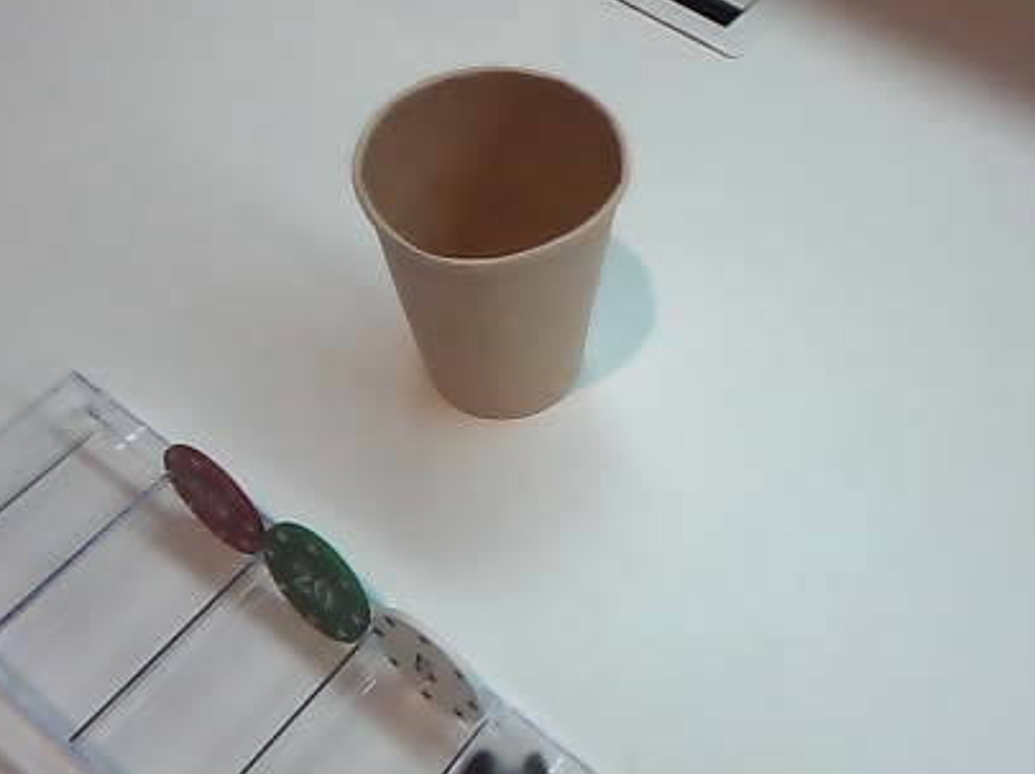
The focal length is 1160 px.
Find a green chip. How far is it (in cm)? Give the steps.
Location: (313, 576)
Edges: (272, 530), (361, 632)
Size in the image = √((361 − 272)² + (632 − 530)²) = 135 px
Actual size ≈ 3.7 cm
Distance from the camera = focal length × actual size ÷ size in the image = 1160 × 3.7 ÷ 135 = 31.8 cm
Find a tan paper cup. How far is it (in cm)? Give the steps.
Location: (489, 172)
Edges: (436, 384), (515, 69)
Size in the image = √((515 − 436)² + (384 − 69)²) = 325 px
Actual size ≈ 10.1 cm
Distance from the camera = focal length × actual size ÷ size in the image = 1160 × 10.1 ÷ 325 = 36.0 cm
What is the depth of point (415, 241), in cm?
35.7
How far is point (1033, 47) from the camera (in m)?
0.495
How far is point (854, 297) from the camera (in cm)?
41.0
